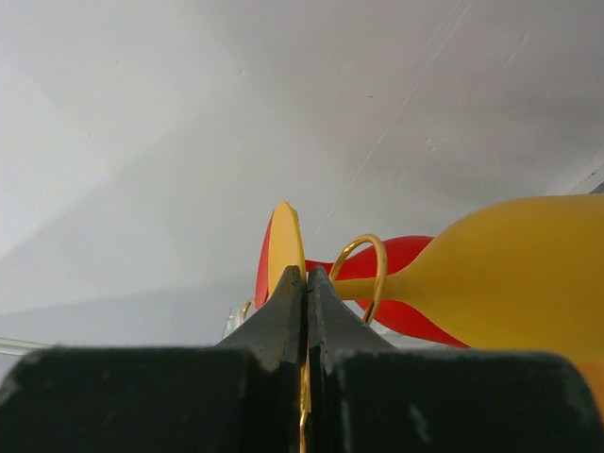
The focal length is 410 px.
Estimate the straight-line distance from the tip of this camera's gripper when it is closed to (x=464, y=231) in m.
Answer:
0.067

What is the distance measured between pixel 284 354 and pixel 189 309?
2.434 ft

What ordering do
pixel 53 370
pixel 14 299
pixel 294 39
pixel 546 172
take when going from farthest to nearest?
pixel 14 299, pixel 546 172, pixel 294 39, pixel 53 370

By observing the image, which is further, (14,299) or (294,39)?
(14,299)

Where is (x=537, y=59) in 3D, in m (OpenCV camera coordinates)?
(0.211, -0.149, 0.359)

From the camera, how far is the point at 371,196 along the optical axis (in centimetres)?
51.1

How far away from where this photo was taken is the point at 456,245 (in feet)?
0.520

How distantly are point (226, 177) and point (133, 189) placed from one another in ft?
0.417

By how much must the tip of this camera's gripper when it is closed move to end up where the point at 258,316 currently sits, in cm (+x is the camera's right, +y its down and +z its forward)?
(-1.2, 0.4, -5.4)

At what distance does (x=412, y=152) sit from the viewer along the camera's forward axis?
17.75 inches

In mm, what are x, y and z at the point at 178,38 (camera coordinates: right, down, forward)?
(-110, -169, 367)

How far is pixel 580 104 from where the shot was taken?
0.390 m

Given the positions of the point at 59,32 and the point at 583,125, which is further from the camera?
the point at 583,125

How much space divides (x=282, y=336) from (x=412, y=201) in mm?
455

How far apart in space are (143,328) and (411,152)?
26.32 inches

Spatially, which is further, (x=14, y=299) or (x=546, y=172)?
(x=14, y=299)

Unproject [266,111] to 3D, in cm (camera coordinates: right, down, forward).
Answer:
(-3.6, -11.8, 42.2)

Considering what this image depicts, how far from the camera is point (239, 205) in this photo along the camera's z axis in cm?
53.8

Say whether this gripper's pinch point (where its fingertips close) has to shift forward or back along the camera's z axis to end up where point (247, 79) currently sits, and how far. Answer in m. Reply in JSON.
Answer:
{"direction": "forward", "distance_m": 0.245}

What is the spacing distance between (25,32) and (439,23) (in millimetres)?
368

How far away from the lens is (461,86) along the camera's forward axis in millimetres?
385

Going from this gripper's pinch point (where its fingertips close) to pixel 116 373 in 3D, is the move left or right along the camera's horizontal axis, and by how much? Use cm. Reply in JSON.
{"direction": "left", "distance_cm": 1.7}

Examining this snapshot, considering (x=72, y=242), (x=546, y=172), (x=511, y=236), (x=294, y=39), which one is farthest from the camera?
(x=72, y=242)

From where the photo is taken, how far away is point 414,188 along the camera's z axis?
0.494 m

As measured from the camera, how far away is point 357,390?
0.106 ft

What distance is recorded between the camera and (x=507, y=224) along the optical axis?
0.157 metres

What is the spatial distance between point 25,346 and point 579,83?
1.110 m
